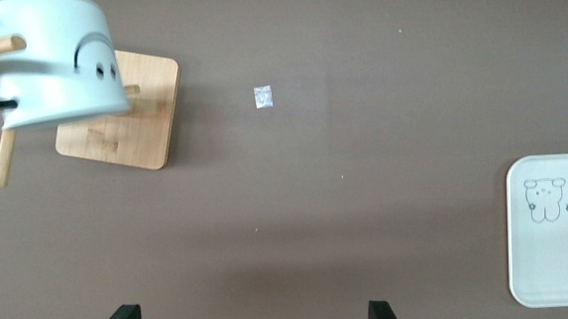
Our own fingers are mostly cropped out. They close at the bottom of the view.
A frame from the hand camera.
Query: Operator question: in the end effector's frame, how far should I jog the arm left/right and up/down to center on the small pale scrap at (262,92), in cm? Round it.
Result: Shift 2 cm left and 13 cm up.
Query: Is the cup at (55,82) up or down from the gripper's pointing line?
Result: You'd move up.
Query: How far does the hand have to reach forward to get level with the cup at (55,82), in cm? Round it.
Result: Approximately 12 cm.
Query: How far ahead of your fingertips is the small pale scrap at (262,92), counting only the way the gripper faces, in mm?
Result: That'd be 401 mm.
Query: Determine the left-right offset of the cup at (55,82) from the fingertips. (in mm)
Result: Just about 151 mm left.
